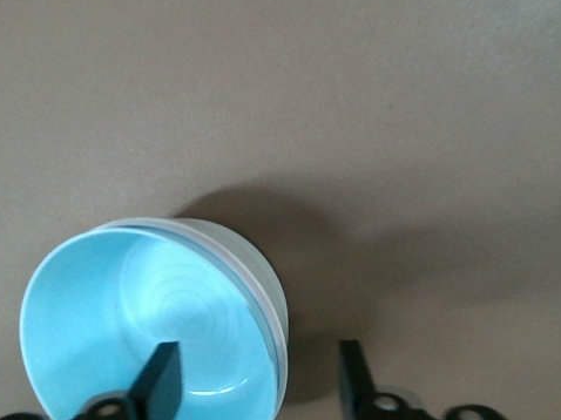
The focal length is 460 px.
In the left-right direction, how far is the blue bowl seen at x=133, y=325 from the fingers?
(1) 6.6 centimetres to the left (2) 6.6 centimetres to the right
(1)
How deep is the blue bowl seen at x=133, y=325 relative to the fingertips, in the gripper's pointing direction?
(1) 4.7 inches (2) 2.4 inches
(2)
